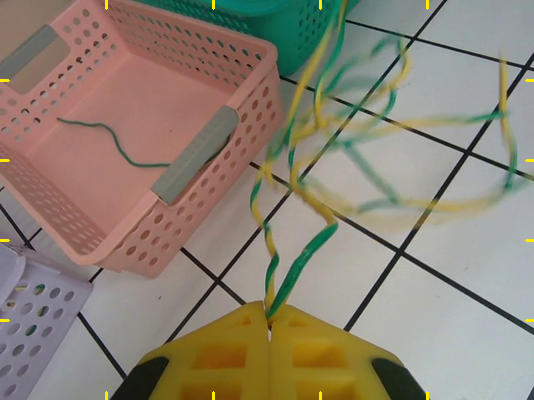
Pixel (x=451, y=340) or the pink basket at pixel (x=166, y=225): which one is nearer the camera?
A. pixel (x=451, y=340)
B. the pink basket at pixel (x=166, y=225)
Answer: A
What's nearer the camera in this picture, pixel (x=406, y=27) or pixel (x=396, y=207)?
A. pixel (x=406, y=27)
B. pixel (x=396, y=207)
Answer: B
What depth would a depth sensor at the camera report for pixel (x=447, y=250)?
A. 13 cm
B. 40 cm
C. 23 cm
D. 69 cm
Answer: C
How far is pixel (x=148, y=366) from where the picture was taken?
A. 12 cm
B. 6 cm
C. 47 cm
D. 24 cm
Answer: B
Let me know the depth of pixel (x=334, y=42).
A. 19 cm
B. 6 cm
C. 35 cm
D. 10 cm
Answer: C
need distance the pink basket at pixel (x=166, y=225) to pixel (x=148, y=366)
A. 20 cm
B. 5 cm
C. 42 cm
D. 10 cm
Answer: A
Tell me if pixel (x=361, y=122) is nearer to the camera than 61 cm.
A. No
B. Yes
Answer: B
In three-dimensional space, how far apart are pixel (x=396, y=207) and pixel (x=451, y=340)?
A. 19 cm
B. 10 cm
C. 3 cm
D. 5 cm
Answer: B
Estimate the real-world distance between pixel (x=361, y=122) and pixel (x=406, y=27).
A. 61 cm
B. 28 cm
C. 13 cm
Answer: C
